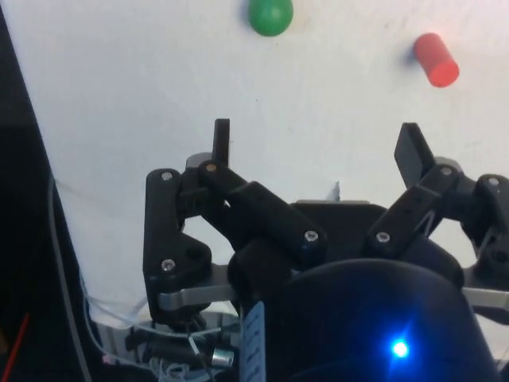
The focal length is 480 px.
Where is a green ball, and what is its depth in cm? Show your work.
Position in the image: (271, 16)
Edge pixels: (249, 18), (292, 18)
Size in pixels = 292 − 249 = 43 px
Actual size ≈ 4.0 cm
Depth = focal length × actual size ÷ size in pixels = 480 × 4.0 ÷ 43 = 44.7 cm
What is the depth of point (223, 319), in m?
0.879
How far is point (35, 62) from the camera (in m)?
0.524
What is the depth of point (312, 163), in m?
0.619
